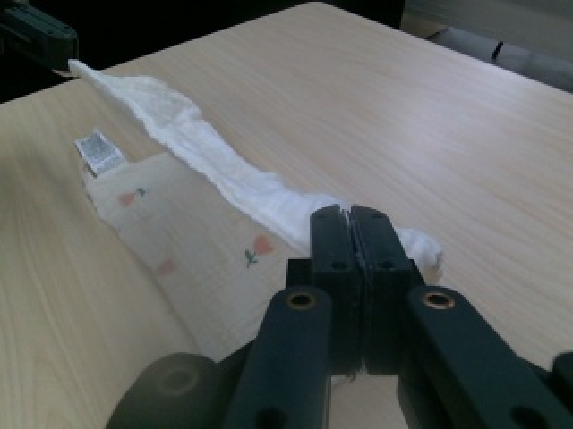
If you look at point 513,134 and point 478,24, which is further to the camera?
point 478,24

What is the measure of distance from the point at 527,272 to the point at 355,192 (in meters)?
0.140

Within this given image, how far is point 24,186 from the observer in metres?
0.377

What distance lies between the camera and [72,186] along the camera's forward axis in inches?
14.54

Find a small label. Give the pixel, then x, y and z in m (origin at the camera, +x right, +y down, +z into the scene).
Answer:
(99, 151), at (-0.188, -0.064, 0.404)

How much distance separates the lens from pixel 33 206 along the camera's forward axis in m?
0.355

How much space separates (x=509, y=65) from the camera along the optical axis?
168.7 cm

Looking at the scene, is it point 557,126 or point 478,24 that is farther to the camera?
point 478,24

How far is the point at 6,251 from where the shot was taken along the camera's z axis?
1.046 feet

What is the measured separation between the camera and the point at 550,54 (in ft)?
4.192

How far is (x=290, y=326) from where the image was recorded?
6.1 centimetres

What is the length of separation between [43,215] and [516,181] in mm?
402

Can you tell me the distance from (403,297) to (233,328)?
191 mm

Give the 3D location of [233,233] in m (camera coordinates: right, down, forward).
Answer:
(-0.040, 0.015, 0.306)

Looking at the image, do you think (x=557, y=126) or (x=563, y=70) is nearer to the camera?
(x=557, y=126)

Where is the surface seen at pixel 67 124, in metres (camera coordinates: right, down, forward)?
(-0.245, -0.102, 0.451)

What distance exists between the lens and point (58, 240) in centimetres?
32.1

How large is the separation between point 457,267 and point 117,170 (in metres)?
0.311
